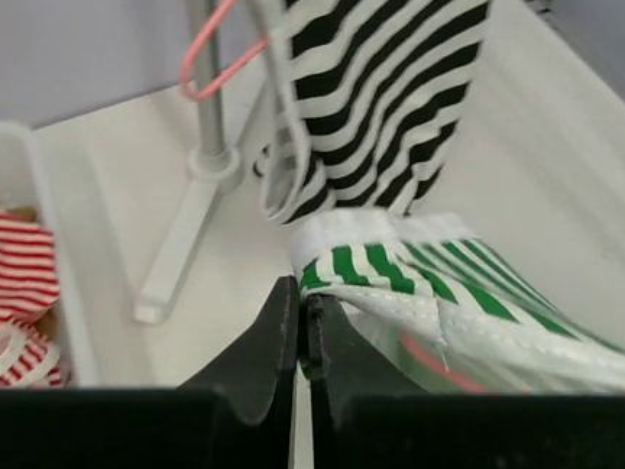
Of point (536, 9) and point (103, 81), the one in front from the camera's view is point (103, 81).
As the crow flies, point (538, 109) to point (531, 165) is 9.3 centimeters.
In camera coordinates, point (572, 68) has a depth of 73.2 centimeters.
